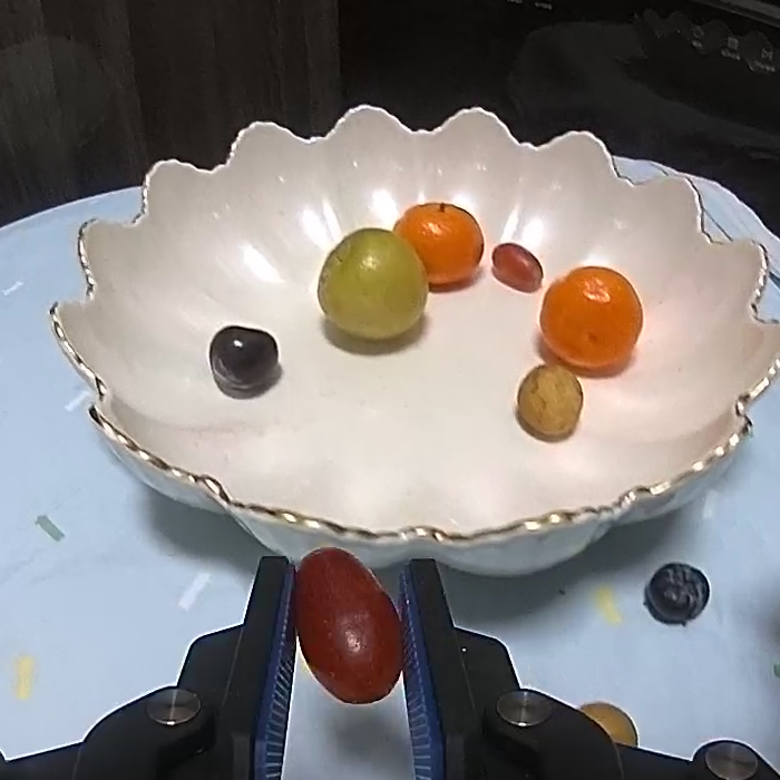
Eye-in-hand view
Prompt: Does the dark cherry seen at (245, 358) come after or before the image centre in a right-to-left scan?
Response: after

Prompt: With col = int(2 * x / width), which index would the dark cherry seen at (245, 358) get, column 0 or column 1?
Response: column 0

